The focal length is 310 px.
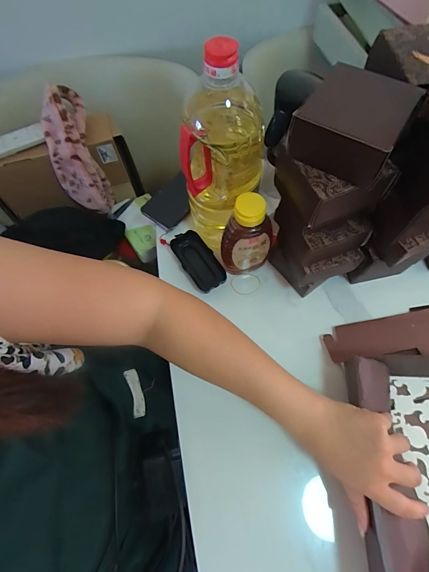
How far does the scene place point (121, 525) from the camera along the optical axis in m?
0.39

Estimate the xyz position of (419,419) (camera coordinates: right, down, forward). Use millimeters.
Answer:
(265, 173, 404)

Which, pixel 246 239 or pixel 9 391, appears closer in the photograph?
pixel 9 391

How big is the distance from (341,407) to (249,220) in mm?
248

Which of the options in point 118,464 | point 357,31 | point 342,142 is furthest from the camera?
point 357,31

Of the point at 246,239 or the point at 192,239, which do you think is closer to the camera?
the point at 246,239

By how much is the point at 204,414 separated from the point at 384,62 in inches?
18.19

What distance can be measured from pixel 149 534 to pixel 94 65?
84.4cm

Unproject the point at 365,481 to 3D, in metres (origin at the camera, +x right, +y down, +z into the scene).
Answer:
(0.154, 0.199, 0.318)

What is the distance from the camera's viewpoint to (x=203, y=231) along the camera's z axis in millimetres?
537

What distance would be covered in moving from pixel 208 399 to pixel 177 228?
0.29m

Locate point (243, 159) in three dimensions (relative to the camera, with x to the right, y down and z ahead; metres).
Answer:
(0.039, -0.170, 0.419)

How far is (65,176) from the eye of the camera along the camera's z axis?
59.8cm

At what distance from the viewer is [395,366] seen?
431 millimetres

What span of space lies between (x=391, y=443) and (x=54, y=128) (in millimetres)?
693

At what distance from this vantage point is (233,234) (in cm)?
43.3

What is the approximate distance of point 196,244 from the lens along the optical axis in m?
0.54

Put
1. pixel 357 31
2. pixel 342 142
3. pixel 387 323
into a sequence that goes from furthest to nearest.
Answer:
pixel 357 31 → pixel 387 323 → pixel 342 142

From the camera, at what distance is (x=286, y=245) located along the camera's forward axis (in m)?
0.48

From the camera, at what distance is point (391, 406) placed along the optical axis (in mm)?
414

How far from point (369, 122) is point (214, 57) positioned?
0.548 feet

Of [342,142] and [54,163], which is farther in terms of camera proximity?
[54,163]

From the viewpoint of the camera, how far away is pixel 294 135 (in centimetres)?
29.8
